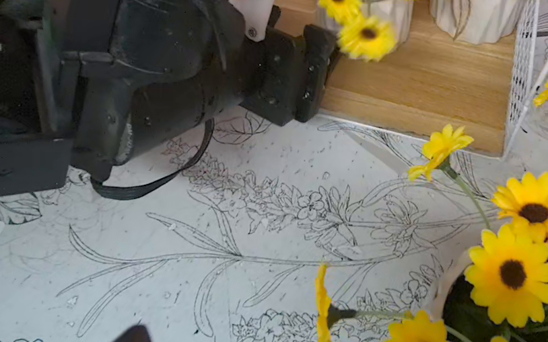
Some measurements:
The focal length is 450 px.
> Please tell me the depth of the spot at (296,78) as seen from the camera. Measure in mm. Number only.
323
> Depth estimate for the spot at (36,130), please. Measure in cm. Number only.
23.5
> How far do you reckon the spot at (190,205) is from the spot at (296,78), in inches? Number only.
5.2
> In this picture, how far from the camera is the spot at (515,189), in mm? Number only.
195
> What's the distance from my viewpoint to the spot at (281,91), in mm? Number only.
327
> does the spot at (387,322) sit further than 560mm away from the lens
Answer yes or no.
No
